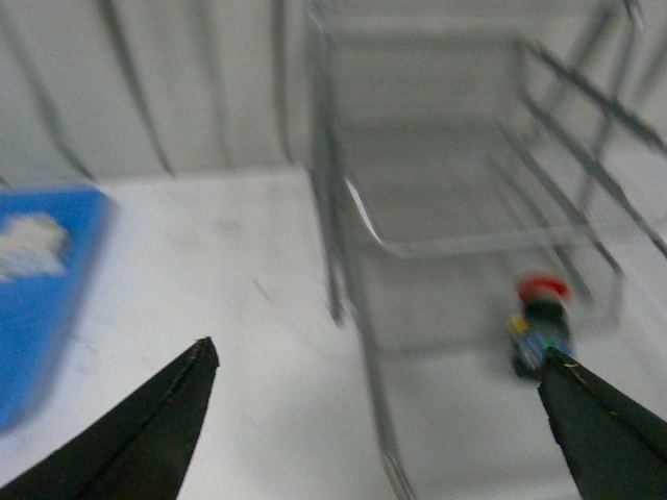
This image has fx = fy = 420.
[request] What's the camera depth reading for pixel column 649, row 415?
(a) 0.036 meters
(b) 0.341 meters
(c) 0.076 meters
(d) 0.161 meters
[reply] (c)
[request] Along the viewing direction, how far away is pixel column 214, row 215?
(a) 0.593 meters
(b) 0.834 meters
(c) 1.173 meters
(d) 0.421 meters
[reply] (a)
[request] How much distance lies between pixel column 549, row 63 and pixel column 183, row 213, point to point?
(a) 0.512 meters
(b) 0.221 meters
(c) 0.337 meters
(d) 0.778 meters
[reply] (a)
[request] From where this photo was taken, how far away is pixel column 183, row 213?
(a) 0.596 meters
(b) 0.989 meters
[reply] (a)
